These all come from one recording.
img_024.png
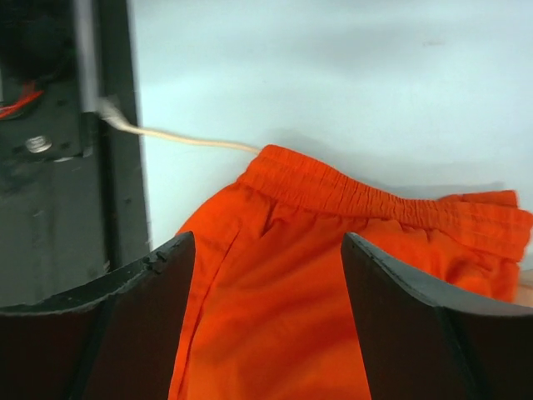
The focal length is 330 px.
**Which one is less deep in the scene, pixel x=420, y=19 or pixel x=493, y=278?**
Pixel x=493, y=278

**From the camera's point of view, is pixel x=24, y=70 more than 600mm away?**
No

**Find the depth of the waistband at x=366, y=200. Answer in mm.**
281mm

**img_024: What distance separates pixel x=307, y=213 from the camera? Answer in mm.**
286mm

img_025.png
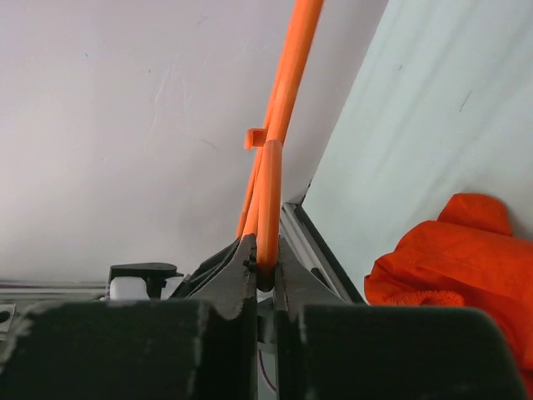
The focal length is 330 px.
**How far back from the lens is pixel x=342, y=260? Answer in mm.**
573mm

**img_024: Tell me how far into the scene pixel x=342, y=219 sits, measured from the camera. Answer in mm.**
276mm

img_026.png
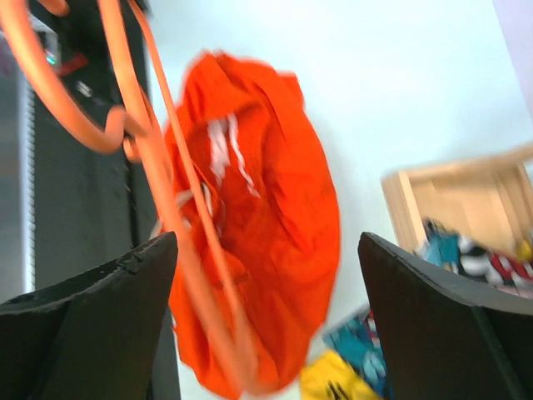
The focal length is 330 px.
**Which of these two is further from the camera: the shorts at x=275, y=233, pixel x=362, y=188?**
Pixel x=362, y=188

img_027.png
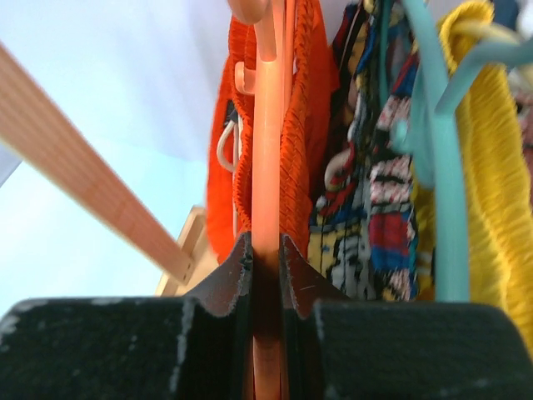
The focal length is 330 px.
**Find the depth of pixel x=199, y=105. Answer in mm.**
551mm

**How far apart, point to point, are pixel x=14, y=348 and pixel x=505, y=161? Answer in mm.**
224mm

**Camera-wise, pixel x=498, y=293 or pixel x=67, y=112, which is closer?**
Pixel x=498, y=293

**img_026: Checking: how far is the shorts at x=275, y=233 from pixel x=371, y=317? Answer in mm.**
189mm

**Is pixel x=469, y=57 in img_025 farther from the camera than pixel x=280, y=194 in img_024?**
Yes

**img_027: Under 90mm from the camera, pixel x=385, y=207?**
No

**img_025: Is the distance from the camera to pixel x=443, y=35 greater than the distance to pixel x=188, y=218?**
No

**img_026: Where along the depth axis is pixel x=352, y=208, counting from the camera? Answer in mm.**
512mm

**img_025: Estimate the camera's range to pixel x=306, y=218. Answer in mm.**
711mm

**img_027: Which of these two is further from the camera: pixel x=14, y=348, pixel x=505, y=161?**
Pixel x=505, y=161

